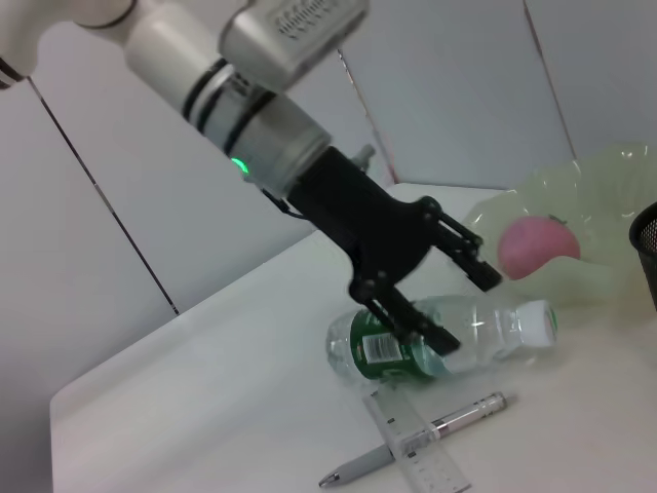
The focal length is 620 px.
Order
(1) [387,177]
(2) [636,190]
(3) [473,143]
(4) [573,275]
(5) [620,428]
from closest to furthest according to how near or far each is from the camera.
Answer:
(5) [620,428] → (4) [573,275] → (2) [636,190] → (3) [473,143] → (1) [387,177]

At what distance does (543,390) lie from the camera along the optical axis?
0.424 metres

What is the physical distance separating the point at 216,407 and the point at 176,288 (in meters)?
0.349

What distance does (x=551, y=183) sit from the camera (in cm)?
61.4

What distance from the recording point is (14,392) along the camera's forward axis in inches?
32.26

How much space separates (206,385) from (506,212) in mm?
354

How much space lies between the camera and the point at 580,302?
1.596ft

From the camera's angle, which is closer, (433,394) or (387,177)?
(433,394)

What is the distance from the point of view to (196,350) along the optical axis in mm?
749

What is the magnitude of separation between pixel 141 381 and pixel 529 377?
474 millimetres

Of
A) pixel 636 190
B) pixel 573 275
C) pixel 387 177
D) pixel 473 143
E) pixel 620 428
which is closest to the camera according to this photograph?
pixel 620 428

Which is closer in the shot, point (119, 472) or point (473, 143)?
point (119, 472)

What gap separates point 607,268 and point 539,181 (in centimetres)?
19.9

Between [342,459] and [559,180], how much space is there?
345 mm

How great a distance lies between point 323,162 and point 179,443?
324mm

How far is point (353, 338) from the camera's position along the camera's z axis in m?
0.491

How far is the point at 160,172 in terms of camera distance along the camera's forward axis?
0.878 metres

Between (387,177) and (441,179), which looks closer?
(441,179)

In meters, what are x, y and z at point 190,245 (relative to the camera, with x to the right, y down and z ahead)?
(-0.213, -0.003, 0.914)

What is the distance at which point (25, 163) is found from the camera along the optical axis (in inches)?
31.64

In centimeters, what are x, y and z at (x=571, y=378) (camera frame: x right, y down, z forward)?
(15.9, 8.8, 42.3)

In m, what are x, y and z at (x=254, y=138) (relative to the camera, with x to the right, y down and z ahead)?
(-0.050, -0.068, 0.385)

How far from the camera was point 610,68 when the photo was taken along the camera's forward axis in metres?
0.555
